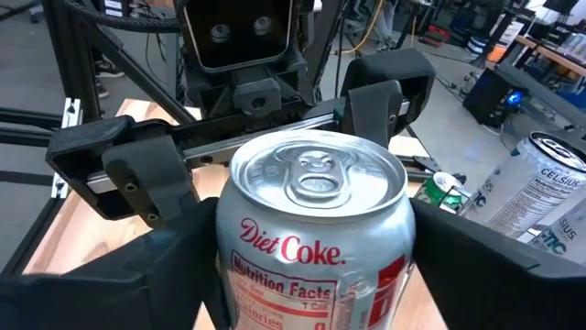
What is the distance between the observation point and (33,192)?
4.432 ft

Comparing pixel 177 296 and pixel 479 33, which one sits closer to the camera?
pixel 177 296

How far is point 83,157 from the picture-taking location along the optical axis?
124mm

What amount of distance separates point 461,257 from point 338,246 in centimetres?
3.2

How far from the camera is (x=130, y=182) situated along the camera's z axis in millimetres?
122

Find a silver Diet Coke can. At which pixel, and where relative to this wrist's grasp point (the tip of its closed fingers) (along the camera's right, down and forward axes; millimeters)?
(315, 239), offset (-5, 1, -35)

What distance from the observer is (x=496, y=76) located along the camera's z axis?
9.518 ft

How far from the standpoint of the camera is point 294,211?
0.07 m

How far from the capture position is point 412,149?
0.79 m

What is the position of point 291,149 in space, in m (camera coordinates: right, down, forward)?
(0.000, -0.004, 0.097)

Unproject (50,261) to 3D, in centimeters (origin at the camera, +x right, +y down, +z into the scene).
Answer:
(-30.5, 12.7, 37.3)

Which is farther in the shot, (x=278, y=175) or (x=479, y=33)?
(x=479, y=33)

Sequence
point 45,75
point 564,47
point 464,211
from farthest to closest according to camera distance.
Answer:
point 564,47 → point 45,75 → point 464,211

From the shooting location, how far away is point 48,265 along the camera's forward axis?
0.37m

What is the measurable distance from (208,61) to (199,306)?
0.10 meters

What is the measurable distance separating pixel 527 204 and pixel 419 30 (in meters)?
5.05

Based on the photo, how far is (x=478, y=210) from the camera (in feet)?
0.97

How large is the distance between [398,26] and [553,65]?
1791 millimetres
